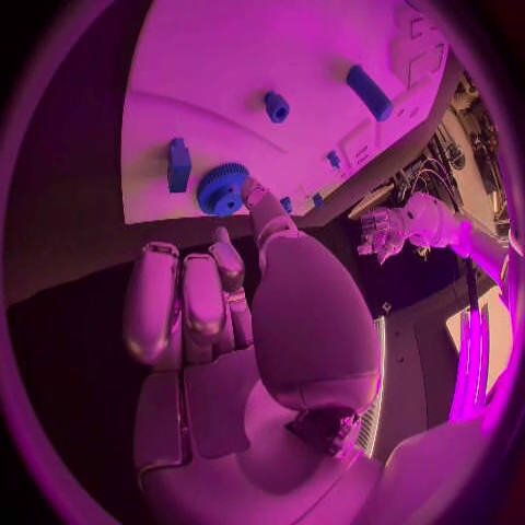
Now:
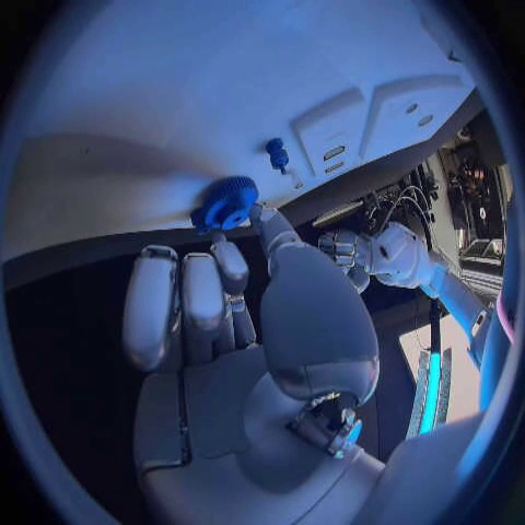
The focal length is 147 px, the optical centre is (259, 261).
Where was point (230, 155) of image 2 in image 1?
[312, 162]
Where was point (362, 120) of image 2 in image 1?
[374, 130]
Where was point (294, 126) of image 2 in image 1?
[341, 143]
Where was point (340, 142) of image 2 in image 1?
[364, 144]
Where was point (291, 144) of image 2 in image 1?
[339, 152]
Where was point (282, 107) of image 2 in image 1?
[337, 137]
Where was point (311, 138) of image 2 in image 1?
[349, 147]
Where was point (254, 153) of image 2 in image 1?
[322, 160]
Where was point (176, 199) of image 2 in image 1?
[280, 190]
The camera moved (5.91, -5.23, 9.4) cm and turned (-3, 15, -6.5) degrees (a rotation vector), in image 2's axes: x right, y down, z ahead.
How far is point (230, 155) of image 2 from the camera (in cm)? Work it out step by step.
Match in image 1: (312, 162)
Lens distortion: too large to triangulate
Depth by eye ≈ 9.4 cm
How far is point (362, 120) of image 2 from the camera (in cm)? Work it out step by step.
Match in image 1: (374, 130)
Lens distortion: too large to triangulate
Depth by eye ≈ 8.1 cm
